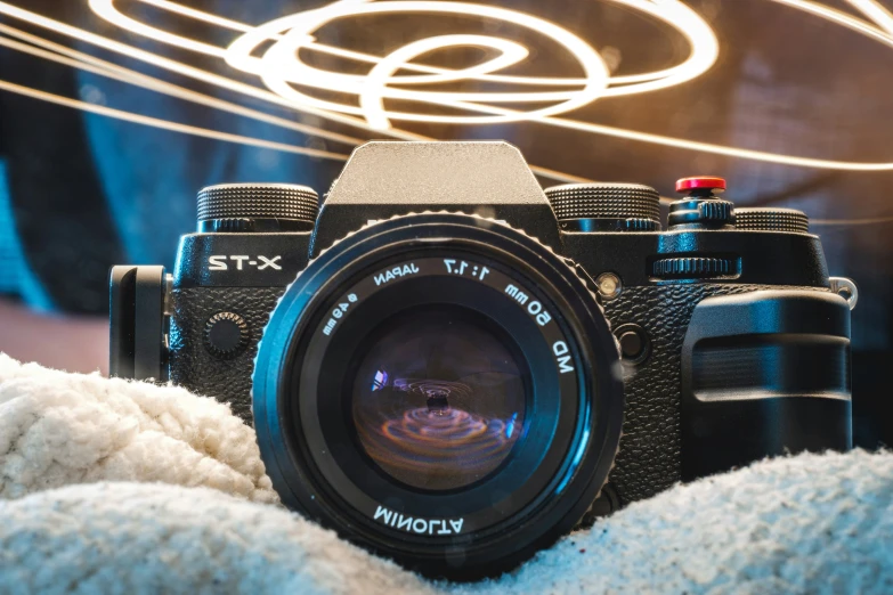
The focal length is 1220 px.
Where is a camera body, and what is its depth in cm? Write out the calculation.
Location: (652, 285)
Opposite edges: (116, 268), (846, 336)
Apparent size = √((846 - 116)² + (336 - 268)²) = 733 px
Actual size ≈ 14.6 cm
Distance = focal length × actual size / apparent size = 1220 × 14.6 / 733 = 24.3 cm
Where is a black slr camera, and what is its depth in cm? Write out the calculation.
Location: (493, 342)
Opposite edges: (116, 331), (846, 353)
Apparent size = √((846 - 116)² + (353 - 331)²) = 730 px
Actual size ≈ 13.9 cm
Distance = focal length × actual size / apparent size = 1220 × 13.9 / 730 = 23.2 cm
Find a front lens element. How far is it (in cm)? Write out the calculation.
Location: (438, 397)
Opposite edges: (427, 488), (449, 308)
Apparent size = √((449 - 427)² + (488 - 308)²) = 181 px
Actual size ≈ 3.3 cm
Distance = focal length × actual size / apparent size = 1220 × 3.3 / 181 = 22.2 cm
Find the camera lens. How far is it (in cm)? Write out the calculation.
Location: (440, 394)
Opposite edges: (269, 323), (611, 463)
Apparent size = √((611 - 269)² + (463 - 323)²) = 370 px
Actual size ≈ 6.5 cm
Distance = focal length × actual size / apparent size = 1220 × 6.5 / 370 = 21.4 cm
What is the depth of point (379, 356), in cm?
22.3
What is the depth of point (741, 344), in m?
0.237
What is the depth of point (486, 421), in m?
0.223
